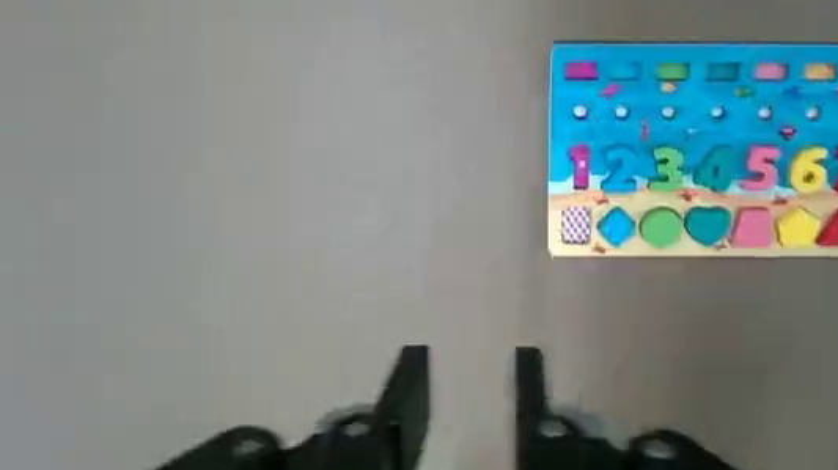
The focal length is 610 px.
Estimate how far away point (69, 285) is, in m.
0.534
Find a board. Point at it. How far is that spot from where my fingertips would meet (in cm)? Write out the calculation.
Where the fingertips would meet: at (473, 379), depth ≈ 15.6 cm
Board: at (694, 150), depth ≈ 49.2 cm
Ahead = object depth - fingertip depth = 49.2 - 15.6 = 33.6 cm
Right of the fingertips ≈ 16.0 cm
Down from the fingertips ≈ -7.6 cm
Straight-line distance = √(ahead² + right² + down²) = √(33.6² + 16.0² + (-7.6)²) = 38.0 cm
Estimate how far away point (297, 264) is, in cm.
52.8
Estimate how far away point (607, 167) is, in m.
0.495
